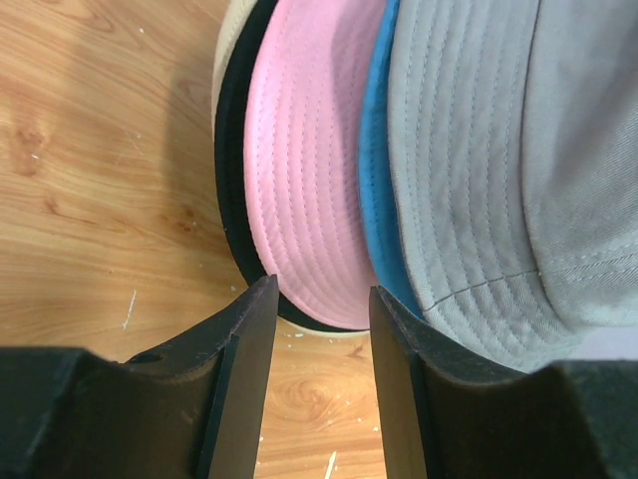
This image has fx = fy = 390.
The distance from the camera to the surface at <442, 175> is 151 millimetres.
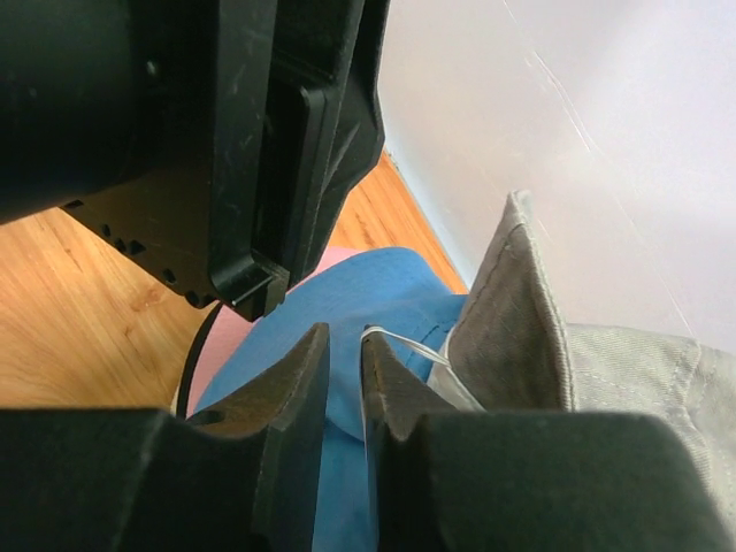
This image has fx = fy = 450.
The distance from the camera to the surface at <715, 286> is 524 millimetres.
